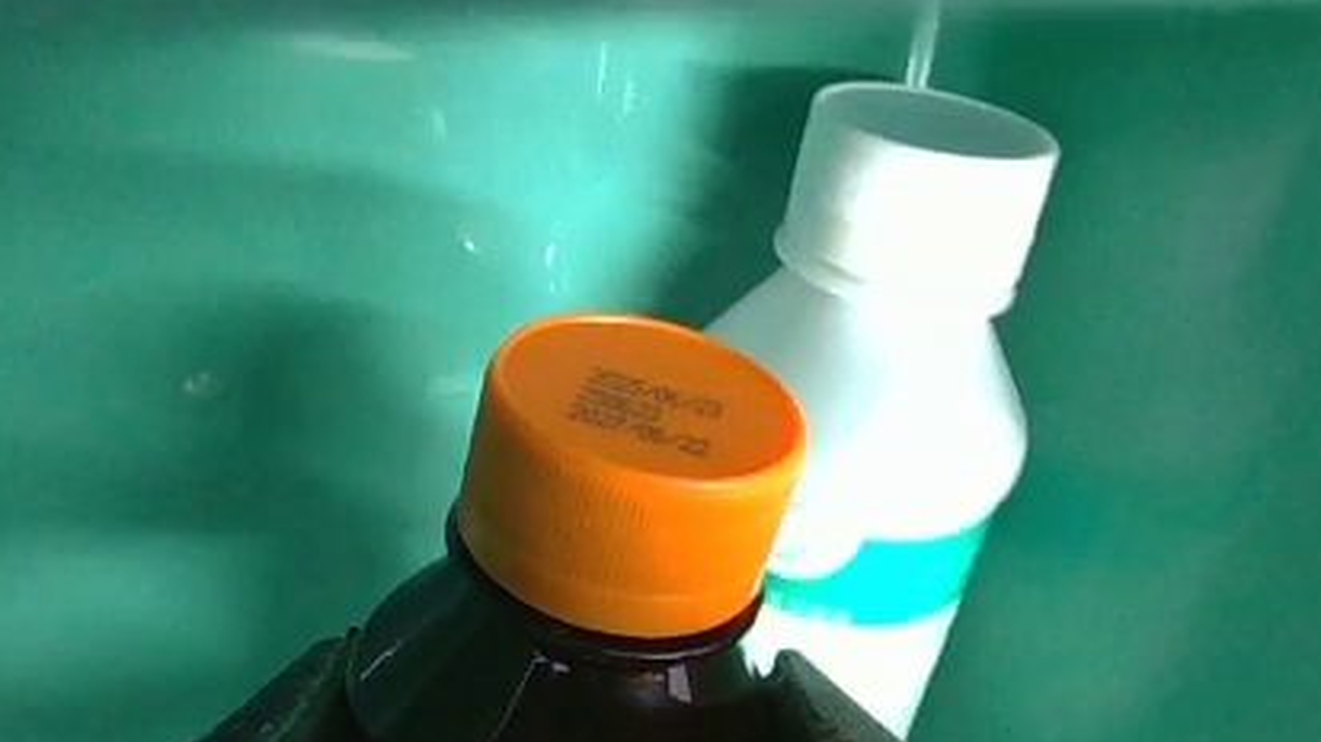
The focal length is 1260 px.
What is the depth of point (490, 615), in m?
0.108
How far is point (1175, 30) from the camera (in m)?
0.134
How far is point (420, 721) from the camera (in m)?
0.112
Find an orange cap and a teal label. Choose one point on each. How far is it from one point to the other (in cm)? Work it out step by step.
Orange cap: pixel (634, 465), depth ~ 9.7 cm
Teal label: pixel (884, 580), depth ~ 15.6 cm
Difference across the image ~ 3.6 cm
Depth difference = 15.6 - 9.7 = 5.9 cm
Straight-line distance = sqrt(difference across the image**2 + depth difference**2) = sqrt(3.6**2 + 5.9**2) = 6.9 cm
